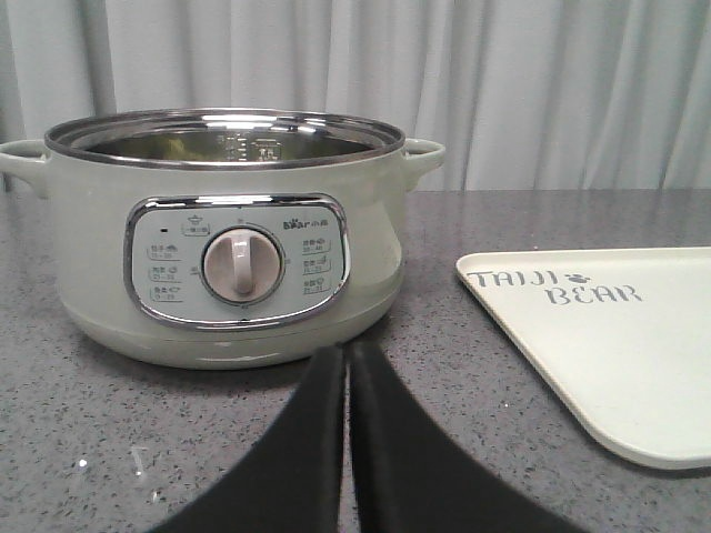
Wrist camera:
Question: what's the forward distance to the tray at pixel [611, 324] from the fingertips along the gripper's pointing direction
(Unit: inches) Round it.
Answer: The tray at pixel [611, 324] lies ahead of the gripper tips, along the gripper axis, by 10 inches.

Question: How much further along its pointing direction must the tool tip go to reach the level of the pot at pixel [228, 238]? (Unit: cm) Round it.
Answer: The gripper's remaining advance to be level with the pot at pixel [228, 238] is 16 centimetres.

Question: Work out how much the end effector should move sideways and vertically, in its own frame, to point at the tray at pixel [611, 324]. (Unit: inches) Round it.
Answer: To center the tray at pixel [611, 324] on the tool axis, the gripper moves 8 inches to the right and 5 inches down.

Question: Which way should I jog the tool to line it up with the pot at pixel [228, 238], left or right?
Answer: The pot at pixel [228, 238] is positioned to the gripper's left.

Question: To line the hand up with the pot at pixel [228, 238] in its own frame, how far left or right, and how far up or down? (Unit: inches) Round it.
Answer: To line the gripper up with the pot at pixel [228, 238] in its own frame, it should move 2 inches to the left and 1 inch down.

